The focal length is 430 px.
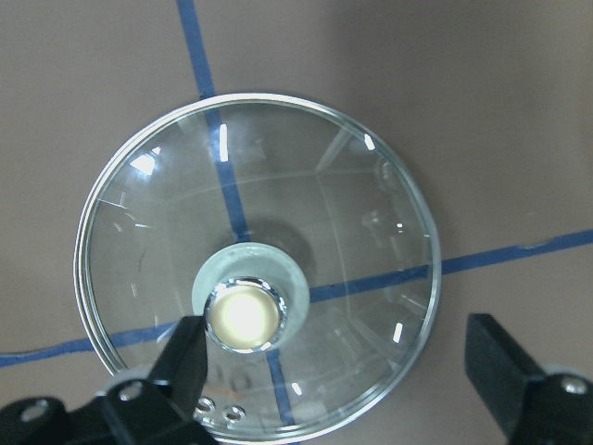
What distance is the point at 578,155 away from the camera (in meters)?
0.270

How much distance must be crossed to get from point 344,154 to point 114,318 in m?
0.189

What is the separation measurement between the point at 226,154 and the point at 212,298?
94 mm

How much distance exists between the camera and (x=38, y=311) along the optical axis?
0.293 meters

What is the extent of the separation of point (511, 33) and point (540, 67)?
0.088 ft

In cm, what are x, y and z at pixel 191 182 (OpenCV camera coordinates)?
(-7.1, -2.5, 27.5)

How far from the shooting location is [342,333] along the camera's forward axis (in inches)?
11.59

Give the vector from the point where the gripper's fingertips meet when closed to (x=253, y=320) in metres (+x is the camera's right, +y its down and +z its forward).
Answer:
(-0.038, 0.013, 0.065)

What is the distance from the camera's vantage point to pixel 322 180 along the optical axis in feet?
0.899

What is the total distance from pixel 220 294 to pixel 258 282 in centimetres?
2.0

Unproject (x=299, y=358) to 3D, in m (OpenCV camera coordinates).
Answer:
(-0.003, 0.094, 0.298)

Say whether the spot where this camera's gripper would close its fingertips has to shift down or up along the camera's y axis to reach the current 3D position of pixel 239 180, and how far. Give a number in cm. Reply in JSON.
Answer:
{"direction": "up", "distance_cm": 6.4}

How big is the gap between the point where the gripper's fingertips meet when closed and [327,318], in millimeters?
136

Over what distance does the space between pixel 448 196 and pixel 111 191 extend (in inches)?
8.44

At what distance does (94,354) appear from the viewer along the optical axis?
29.9cm

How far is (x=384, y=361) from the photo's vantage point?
29.8 cm

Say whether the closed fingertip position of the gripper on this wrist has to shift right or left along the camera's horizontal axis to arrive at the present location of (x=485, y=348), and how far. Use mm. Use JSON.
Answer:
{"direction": "right", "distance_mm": 43}

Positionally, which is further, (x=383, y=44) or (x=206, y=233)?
(x=206, y=233)

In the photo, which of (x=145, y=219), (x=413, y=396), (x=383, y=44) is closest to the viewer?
(x=383, y=44)

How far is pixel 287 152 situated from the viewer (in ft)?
0.888

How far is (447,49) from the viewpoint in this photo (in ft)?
0.846

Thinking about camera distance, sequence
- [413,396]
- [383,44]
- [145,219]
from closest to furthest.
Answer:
[383,44], [145,219], [413,396]

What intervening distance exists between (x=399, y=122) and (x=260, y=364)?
7.31 inches

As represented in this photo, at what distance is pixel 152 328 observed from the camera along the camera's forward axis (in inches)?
11.59

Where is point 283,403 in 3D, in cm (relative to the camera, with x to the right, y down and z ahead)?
(-1.5, 12.9, 30.5)

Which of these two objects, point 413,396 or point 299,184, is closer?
point 299,184
